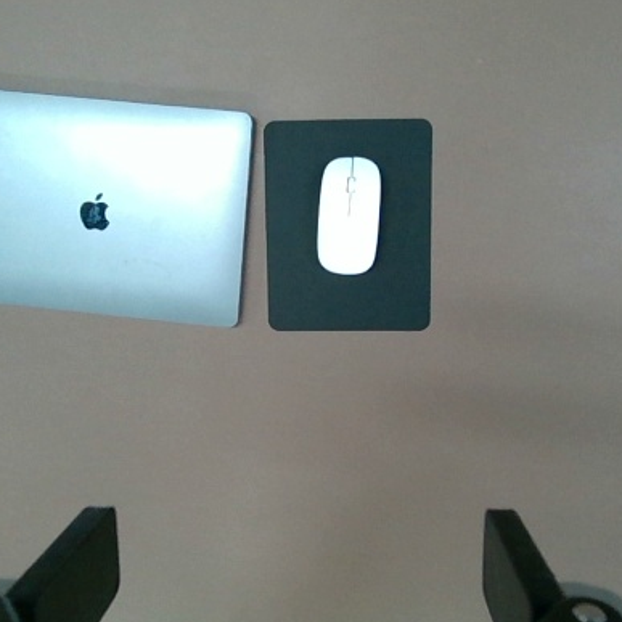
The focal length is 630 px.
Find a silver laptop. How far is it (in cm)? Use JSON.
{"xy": [89, 206], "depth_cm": 62.3}
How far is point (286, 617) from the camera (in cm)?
69.3
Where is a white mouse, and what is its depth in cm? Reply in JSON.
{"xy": [351, 187], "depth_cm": 60.0}
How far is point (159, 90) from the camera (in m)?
0.609
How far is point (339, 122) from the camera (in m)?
0.607
